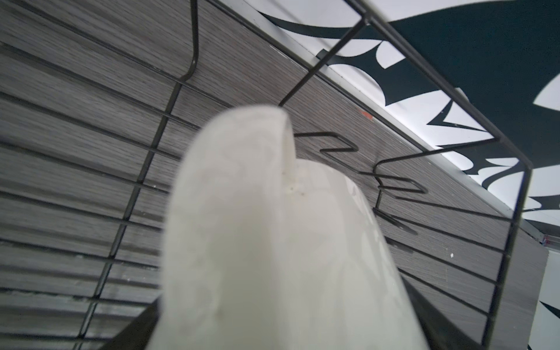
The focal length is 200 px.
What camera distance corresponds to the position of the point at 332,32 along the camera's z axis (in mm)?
201

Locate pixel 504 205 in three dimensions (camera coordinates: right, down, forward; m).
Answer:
(0.483, 0.077, 0.429)

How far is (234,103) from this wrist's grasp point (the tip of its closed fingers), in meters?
0.145

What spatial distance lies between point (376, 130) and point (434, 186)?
15.3cm

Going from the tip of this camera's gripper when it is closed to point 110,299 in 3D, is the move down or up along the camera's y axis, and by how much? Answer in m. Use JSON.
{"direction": "down", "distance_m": 0.041}

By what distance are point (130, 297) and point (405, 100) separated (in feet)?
1.135

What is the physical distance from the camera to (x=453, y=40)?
0.565 ft

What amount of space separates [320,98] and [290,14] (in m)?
0.082

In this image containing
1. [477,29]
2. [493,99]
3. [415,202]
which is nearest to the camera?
[477,29]

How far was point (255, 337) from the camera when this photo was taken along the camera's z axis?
6.0 cm

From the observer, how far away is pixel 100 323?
5.63 inches

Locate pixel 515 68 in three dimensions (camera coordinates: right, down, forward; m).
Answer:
(0.207, -0.085, 0.174)

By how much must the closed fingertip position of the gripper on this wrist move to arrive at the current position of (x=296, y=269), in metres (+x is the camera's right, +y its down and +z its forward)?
(0.004, -0.012, -0.016)

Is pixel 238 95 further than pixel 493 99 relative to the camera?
No

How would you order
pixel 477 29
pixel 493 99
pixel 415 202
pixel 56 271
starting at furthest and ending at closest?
pixel 415 202 > pixel 493 99 > pixel 477 29 > pixel 56 271

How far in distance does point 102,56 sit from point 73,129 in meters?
0.053

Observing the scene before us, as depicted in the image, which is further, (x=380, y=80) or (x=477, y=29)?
(x=380, y=80)

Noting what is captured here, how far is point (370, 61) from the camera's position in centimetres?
22.3

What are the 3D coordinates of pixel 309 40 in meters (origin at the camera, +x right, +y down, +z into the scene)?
(0.025, -0.129, 0.211)

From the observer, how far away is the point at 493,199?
40.9cm

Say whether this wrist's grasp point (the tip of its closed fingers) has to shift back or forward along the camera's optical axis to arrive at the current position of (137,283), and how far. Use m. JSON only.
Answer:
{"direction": "forward", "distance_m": 0.056}

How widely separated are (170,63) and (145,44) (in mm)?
20

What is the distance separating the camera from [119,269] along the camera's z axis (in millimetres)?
147

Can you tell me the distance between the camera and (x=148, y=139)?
0.502ft

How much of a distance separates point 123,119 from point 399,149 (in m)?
0.315

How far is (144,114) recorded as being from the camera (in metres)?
0.152
